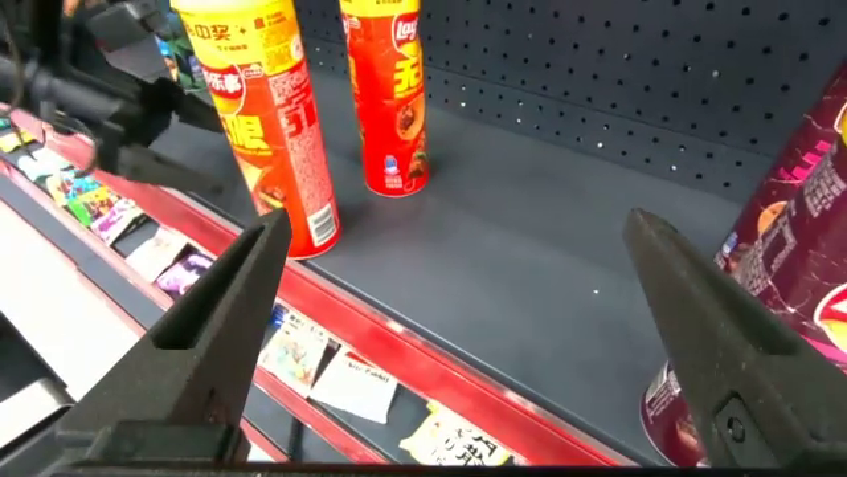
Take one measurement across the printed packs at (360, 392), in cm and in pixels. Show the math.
Actual size ≈ 12.5 cm
Edges: (325, 371), (388, 409)
Size in the image = sqrt((388 - 325)^2 + (409 - 371)^2) = 74 px
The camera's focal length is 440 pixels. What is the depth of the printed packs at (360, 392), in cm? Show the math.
Distance = focal length * actual size / size in the image = 440 * 12.5 / 74 = 74.3 cm
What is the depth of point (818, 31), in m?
0.322
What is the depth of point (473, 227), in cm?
39.8
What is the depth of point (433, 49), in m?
0.520
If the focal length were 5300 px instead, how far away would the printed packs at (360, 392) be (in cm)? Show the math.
Distance = focal length * actual size / size in the image = 5300 * 12.5 / 74 = 895.3 cm
